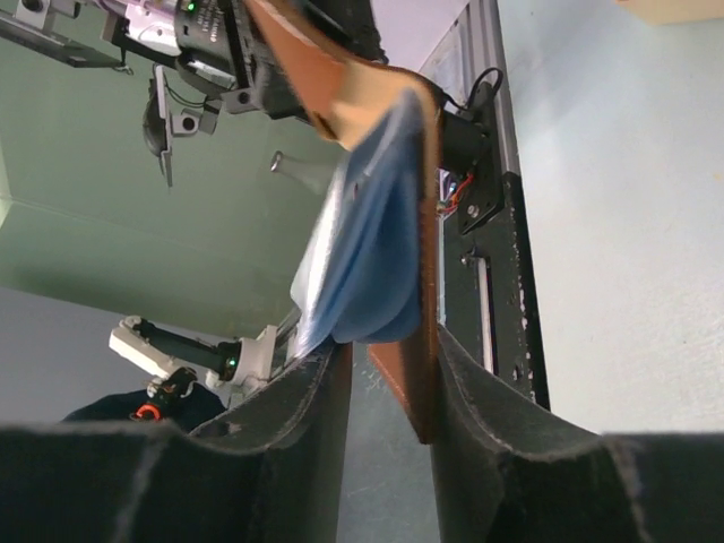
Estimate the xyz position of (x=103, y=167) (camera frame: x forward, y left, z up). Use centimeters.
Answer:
(167.3, 85.9, 34.5)

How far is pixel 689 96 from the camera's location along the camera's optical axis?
33.1 cm

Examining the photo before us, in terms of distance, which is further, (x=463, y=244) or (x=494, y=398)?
(x=463, y=244)

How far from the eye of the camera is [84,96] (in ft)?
4.98

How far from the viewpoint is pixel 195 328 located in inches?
86.86

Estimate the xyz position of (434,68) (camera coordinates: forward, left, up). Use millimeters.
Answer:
(782, -119, 329)

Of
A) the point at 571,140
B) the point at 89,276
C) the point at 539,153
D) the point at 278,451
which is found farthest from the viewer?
the point at 89,276

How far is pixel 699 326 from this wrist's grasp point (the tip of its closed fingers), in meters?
0.24

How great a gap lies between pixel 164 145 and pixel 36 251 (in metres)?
1.43

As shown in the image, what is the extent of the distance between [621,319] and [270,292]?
1.82 m

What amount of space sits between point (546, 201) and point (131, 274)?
6.198 ft

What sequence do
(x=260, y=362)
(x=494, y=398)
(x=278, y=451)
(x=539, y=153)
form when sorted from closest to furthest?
(x=278, y=451) < (x=494, y=398) < (x=539, y=153) < (x=260, y=362)

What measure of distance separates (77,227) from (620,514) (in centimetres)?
209.2

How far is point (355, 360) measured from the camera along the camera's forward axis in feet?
2.43

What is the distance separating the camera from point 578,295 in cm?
37.7

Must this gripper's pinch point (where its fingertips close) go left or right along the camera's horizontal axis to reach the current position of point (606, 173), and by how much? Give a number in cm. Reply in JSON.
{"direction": "right", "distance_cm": 19.1}

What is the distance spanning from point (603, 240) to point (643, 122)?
0.10 m

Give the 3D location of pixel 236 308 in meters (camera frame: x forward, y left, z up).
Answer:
(2.123, 0.530, -0.157)

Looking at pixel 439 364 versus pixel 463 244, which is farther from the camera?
pixel 463 244

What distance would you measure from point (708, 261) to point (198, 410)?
1.02m

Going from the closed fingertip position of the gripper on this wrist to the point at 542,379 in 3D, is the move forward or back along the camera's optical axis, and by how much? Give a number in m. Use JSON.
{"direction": "forward", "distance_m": 0.241}

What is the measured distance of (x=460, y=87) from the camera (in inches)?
26.49

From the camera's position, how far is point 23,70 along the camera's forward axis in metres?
1.48

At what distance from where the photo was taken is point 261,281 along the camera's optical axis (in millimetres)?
2022

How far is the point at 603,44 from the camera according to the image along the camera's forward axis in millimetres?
430

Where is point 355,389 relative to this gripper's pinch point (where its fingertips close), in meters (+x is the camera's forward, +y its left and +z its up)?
(0.559, 0.016, -0.154)

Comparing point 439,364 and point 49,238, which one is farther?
point 49,238
